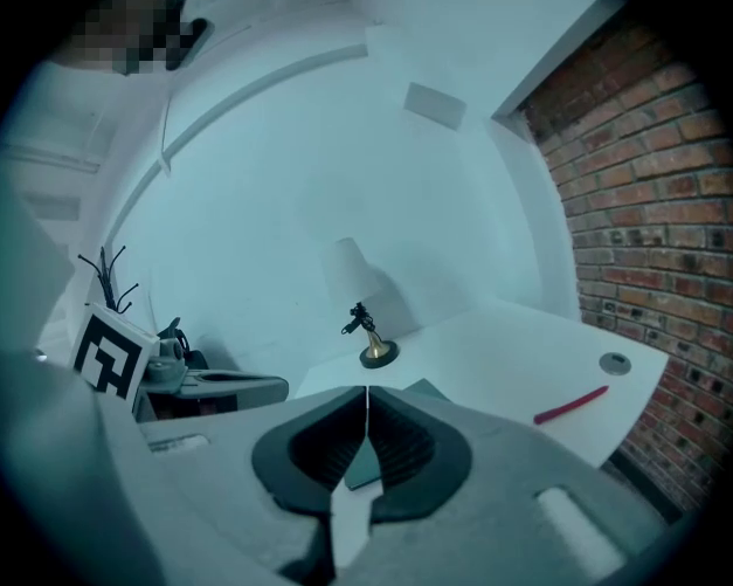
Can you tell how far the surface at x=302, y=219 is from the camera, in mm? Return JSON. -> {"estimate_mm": 630}
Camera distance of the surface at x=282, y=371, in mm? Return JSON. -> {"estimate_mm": 705}
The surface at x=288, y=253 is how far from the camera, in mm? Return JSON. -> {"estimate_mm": 646}
